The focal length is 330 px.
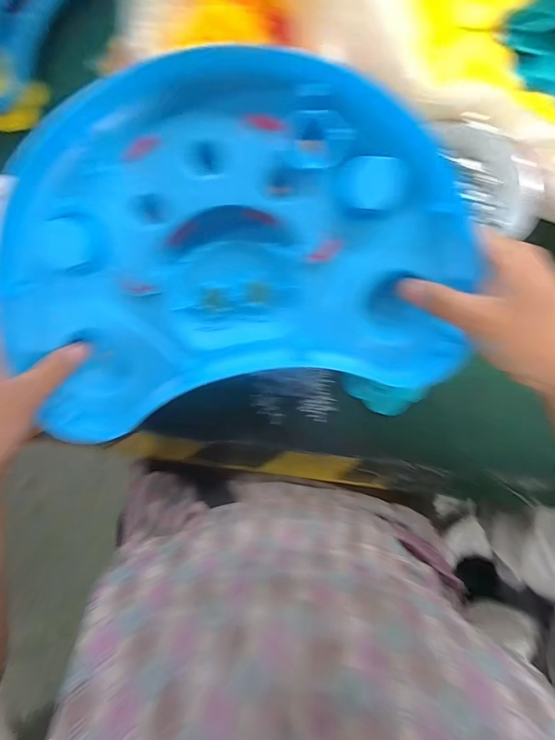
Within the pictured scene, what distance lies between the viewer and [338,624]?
0.182m

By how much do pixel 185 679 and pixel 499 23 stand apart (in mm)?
600

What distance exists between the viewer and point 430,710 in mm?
157

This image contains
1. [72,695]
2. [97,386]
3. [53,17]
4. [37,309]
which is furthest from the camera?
[53,17]

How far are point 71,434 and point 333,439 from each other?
0.805 ft

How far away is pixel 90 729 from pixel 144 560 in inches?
3.13

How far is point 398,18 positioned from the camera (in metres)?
0.265

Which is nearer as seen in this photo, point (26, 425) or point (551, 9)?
point (26, 425)

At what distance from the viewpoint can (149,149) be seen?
0.196 meters

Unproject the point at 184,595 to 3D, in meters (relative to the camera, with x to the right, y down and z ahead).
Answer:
(-0.054, 0.128, 0.194)

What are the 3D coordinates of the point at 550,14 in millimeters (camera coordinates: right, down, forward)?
(283, -373, 351)

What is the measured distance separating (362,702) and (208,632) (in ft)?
0.254

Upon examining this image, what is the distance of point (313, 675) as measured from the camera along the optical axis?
0.166 m

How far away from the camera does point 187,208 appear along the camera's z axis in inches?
8.71

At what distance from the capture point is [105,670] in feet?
0.558

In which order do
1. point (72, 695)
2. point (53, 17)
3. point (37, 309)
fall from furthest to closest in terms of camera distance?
point (53, 17), point (37, 309), point (72, 695)

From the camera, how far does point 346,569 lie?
0.703 feet

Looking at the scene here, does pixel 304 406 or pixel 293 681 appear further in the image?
pixel 304 406

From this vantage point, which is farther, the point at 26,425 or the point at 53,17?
the point at 53,17

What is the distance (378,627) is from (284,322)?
0.193 meters

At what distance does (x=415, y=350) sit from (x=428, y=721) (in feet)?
0.669

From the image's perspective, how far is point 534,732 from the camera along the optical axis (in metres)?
0.154

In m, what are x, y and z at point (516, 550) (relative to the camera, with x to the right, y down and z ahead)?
(0.382, 0.289, 0.573)
